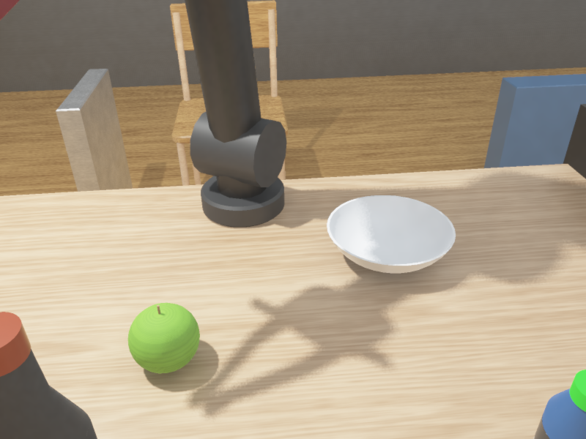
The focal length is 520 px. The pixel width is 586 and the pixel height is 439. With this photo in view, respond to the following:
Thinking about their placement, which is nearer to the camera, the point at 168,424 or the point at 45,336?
the point at 168,424

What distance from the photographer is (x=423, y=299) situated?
61.9 cm

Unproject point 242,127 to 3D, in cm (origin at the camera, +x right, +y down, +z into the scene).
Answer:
(-6.8, -12.2, 69.3)

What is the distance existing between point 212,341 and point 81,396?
0.139 m

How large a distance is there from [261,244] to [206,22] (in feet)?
0.960

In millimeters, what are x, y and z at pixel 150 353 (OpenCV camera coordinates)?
(-135, 128, 495)

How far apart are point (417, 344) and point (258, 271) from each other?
221mm

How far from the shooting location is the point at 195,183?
247.9cm

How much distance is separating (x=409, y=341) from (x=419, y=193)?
32.7 centimetres

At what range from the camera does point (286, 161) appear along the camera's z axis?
2.778 metres

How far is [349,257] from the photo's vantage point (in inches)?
25.20

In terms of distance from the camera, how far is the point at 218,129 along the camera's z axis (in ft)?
2.291

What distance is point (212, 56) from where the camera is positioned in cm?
63.1

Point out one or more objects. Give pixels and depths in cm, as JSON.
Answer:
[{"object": "bowl", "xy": [390, 233], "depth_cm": 73.0}]

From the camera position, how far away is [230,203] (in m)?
0.745

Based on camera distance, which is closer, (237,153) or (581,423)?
(581,423)

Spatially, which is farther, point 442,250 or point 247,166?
point 247,166

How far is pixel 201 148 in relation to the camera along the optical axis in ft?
2.375
